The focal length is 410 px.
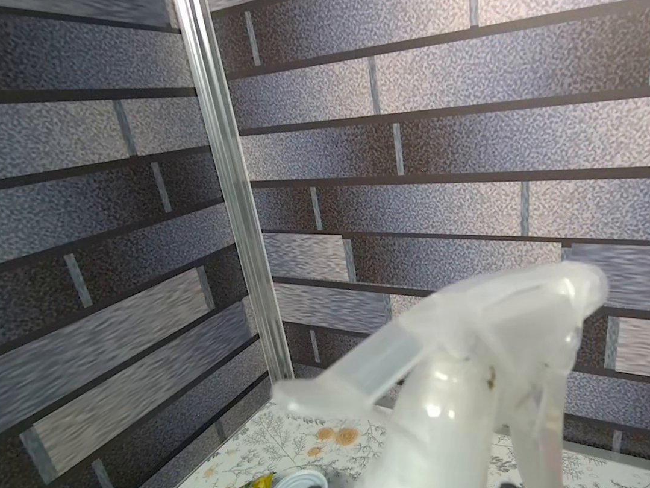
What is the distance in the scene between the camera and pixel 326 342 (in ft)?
2.659

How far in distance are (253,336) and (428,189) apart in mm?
466

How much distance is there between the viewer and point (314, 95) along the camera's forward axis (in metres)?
0.661

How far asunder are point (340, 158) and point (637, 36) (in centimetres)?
41.8

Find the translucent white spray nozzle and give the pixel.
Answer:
(454,389)

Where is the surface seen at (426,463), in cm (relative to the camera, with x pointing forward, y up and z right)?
(7.0, -3.8, 1.9)

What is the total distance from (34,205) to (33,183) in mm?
24

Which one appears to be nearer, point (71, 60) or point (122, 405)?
point (71, 60)

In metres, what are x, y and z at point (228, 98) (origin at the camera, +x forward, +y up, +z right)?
(0.758, 0.227, -0.154)

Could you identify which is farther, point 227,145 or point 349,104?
point 227,145

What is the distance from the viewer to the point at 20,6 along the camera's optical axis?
1.848 ft

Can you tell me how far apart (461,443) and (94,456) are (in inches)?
27.21

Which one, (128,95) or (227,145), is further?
(227,145)

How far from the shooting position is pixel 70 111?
0.600 meters

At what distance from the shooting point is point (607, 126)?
43.8cm

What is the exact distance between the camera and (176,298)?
0.720 metres

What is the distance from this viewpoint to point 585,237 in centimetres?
48.2

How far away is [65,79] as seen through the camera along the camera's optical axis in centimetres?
59.8
